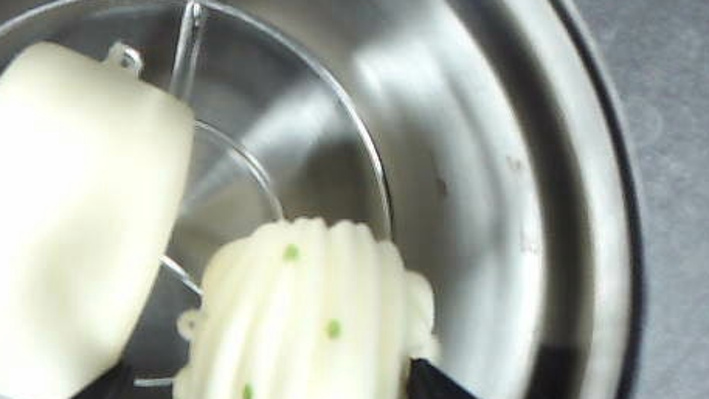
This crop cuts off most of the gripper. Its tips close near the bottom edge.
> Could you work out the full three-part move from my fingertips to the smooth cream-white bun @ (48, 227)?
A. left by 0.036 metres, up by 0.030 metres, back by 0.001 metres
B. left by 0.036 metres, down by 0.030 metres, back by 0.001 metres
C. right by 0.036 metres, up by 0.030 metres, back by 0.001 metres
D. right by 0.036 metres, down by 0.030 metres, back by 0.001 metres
A. left by 0.036 metres, up by 0.030 metres, back by 0.001 metres
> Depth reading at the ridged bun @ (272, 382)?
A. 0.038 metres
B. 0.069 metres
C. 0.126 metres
C. 0.126 metres
